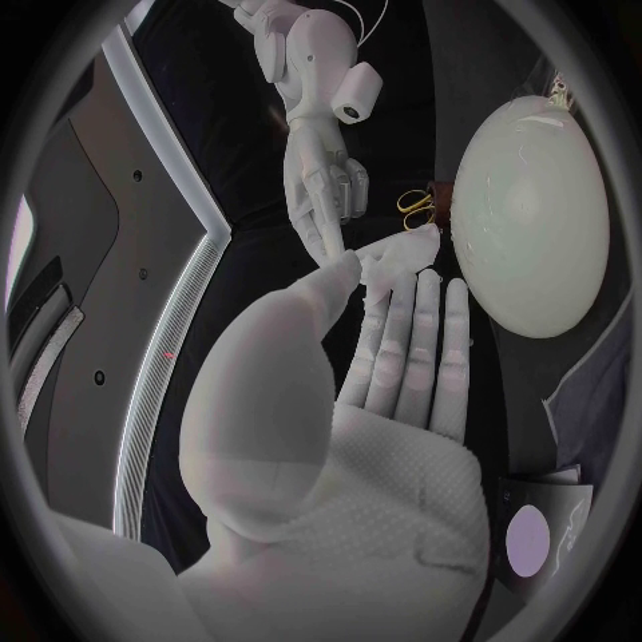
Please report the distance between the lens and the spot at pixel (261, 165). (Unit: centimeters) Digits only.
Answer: 98.7
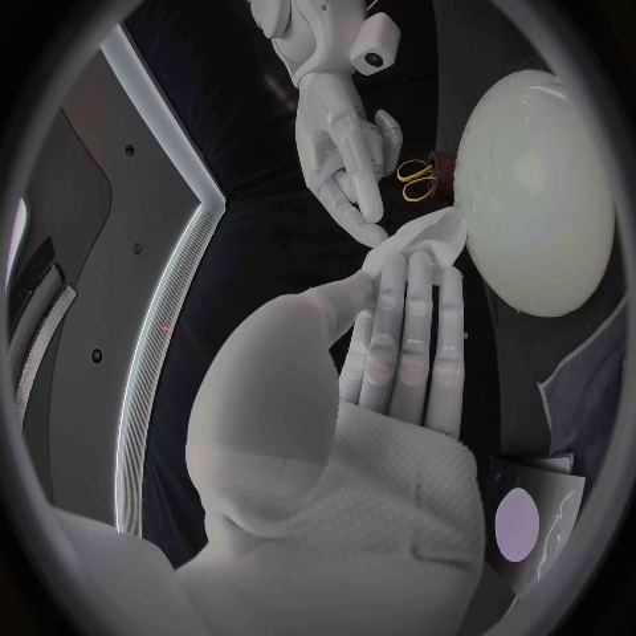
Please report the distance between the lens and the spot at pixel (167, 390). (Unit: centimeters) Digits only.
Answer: 93.3
